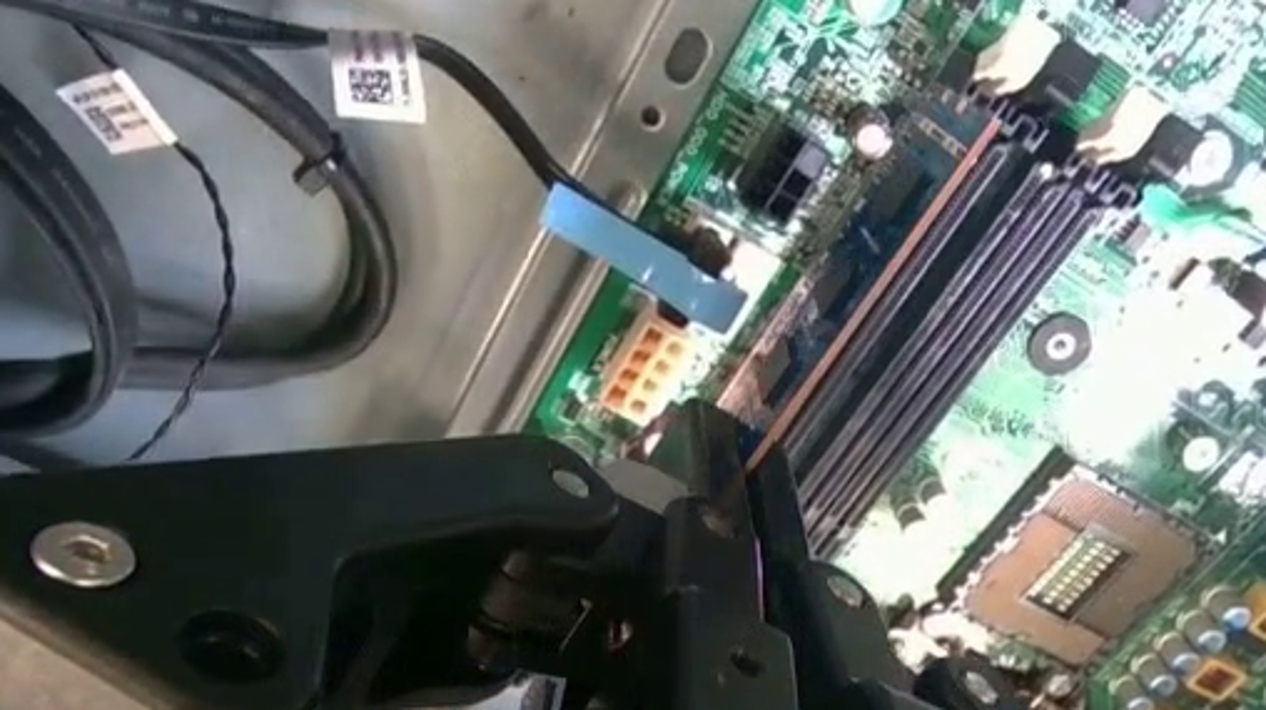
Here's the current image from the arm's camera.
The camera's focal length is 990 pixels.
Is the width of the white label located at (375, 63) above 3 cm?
no

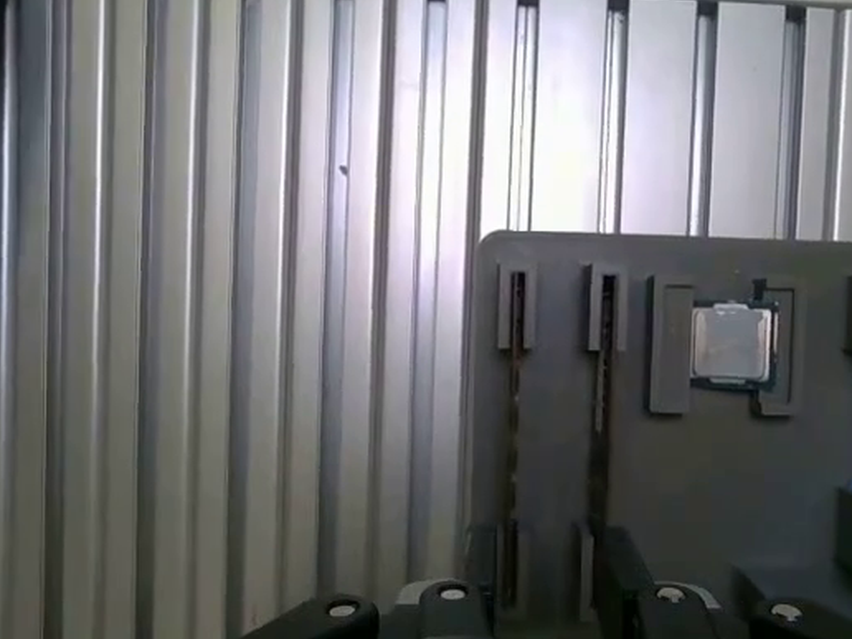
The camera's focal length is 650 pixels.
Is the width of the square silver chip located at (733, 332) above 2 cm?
yes

